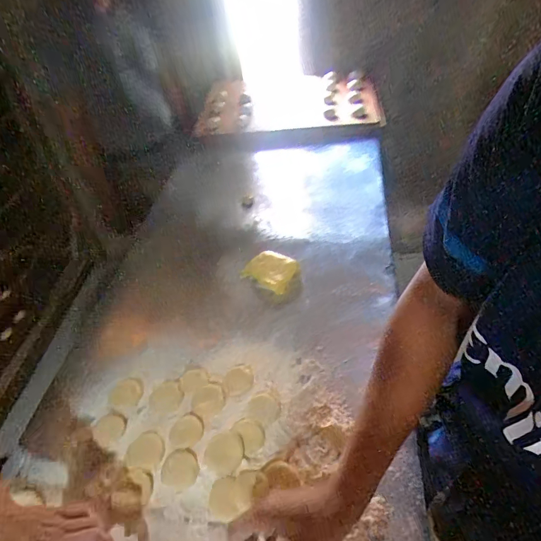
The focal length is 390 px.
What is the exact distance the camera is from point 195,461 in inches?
22.83

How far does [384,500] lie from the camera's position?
535mm

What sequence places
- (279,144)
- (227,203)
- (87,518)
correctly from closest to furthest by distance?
(87,518) < (227,203) < (279,144)

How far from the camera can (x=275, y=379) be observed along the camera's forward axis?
27.10 inches

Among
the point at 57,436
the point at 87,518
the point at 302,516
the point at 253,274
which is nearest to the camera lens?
the point at 302,516

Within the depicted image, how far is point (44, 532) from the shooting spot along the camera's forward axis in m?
0.448

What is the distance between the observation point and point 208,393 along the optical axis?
2.194ft

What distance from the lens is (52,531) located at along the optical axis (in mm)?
452

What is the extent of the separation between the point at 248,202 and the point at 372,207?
13.23 inches

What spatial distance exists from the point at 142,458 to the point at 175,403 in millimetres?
95

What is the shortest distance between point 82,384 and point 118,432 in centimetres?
14.7

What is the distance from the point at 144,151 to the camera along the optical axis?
36.05 inches

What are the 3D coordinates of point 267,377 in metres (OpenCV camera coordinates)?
(-0.005, 0.186, 0.683)

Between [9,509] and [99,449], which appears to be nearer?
[9,509]

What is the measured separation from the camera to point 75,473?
60.3 centimetres

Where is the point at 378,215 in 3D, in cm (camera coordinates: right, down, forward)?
(27.6, -14.1, 100.5)

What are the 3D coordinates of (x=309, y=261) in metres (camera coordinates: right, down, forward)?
(0.089, -0.021, 0.887)

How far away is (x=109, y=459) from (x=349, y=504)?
1.254 feet

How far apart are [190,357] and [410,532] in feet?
1.447

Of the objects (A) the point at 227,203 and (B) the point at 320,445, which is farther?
(A) the point at 227,203

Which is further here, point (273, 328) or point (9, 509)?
point (273, 328)

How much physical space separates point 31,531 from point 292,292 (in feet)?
1.837

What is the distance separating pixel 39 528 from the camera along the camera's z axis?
44.9cm
